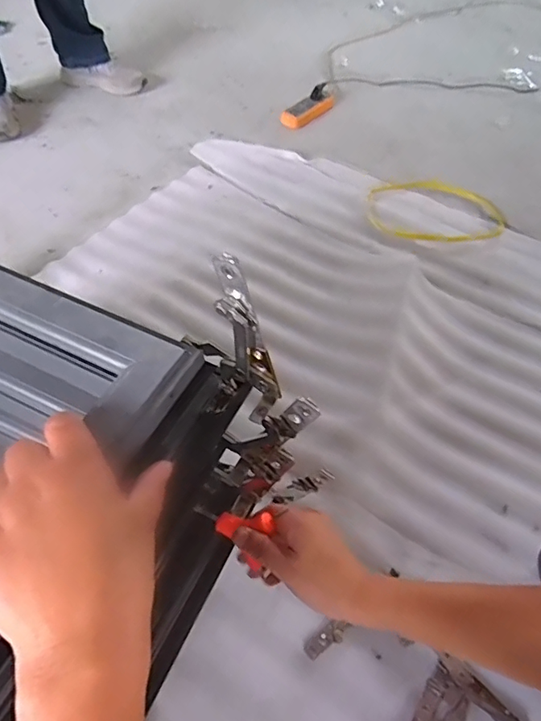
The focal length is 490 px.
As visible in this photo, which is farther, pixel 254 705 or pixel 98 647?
pixel 254 705

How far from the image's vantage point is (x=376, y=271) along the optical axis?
3.171 feet

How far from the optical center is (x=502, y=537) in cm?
67.9

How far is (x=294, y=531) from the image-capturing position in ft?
1.44

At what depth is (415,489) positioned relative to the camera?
0.71 m

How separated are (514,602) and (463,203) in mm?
994

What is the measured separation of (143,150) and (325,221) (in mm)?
556

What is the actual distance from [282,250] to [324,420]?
0.44 meters

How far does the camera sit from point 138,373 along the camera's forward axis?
1.096 ft

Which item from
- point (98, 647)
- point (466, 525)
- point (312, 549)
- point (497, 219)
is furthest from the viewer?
point (497, 219)

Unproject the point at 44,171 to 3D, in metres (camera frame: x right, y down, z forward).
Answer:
(-0.550, -0.464, 1.210)

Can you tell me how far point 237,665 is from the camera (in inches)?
23.08

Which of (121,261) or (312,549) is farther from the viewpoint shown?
(121,261)

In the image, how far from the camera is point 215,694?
0.57 metres

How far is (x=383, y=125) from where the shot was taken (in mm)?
1308

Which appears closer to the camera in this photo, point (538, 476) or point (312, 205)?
point (538, 476)

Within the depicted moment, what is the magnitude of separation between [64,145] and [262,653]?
126.3cm

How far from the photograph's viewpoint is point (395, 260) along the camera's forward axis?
98.6 cm

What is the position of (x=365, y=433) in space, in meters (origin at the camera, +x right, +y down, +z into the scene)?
(0.147, 0.110, 0.742)

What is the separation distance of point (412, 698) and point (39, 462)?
1.755ft

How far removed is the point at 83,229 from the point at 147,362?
879 mm

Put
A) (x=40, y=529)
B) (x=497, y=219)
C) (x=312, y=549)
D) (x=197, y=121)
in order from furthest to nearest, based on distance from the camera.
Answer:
1. (x=197, y=121)
2. (x=497, y=219)
3. (x=312, y=549)
4. (x=40, y=529)

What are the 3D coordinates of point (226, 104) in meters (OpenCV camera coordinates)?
(-0.130, -0.778, 1.457)
